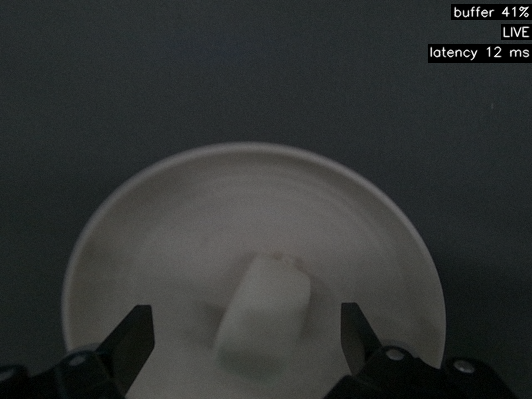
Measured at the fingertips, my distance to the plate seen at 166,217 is 7 centimetres.
